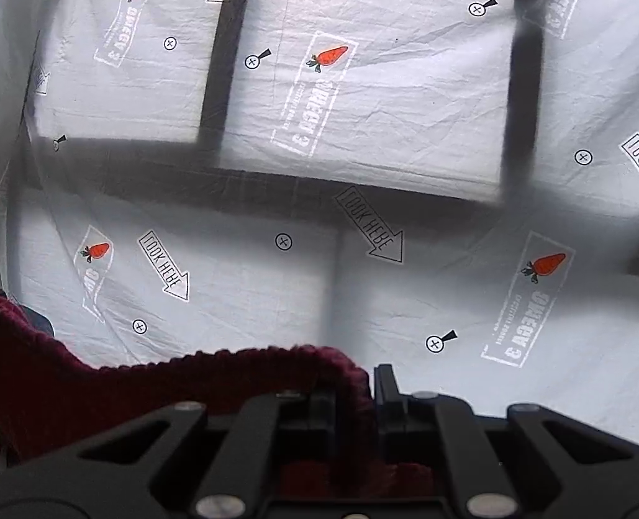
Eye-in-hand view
I'd like the distance from the camera to the spot at pixel column 260, row 482. Report lengths in centimeters.
6.4

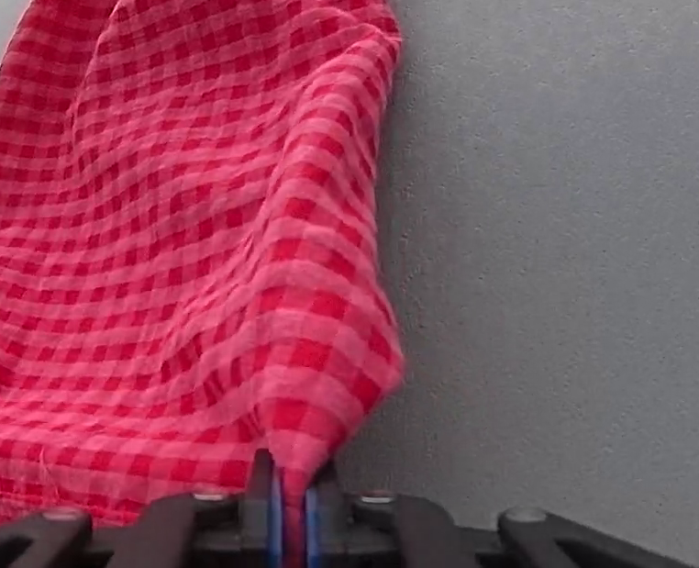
I'd like the distance from the camera to the spot at pixel column 250, row 62. Report lengths in centimeters.
23.9

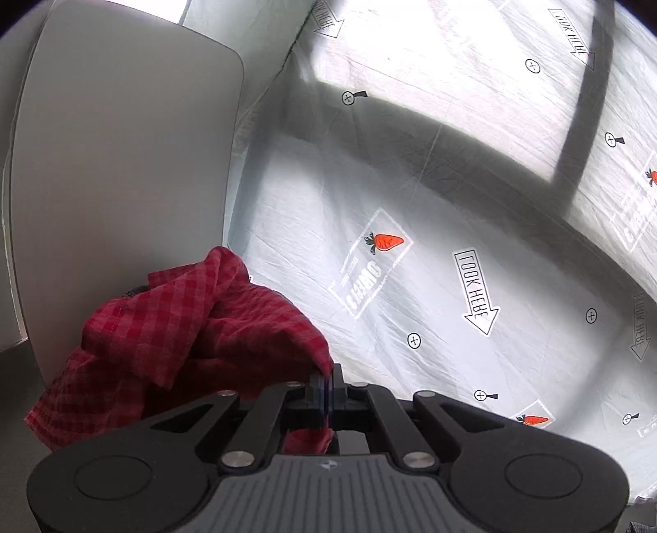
I'd like the distance from the camera to the spot at pixel column 445, row 221. Report lengths in centimeters.
47.8

